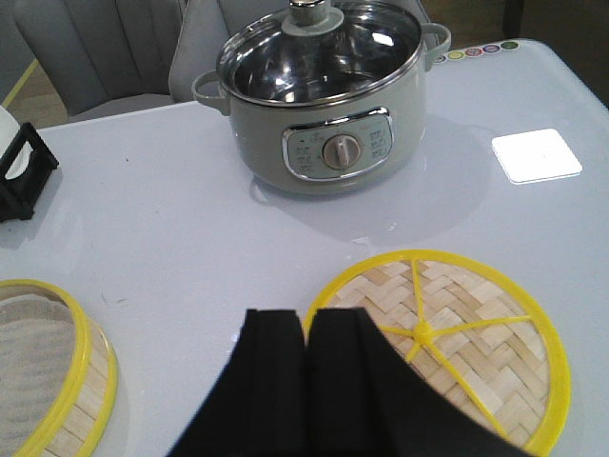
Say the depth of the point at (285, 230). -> 55.0 cm.
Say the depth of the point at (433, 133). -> 62.9 cm.
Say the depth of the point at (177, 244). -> 56.4 cm.
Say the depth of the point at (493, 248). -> 48.5 cm.
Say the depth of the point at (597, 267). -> 45.0 cm.
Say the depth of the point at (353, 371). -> 9.3 cm.
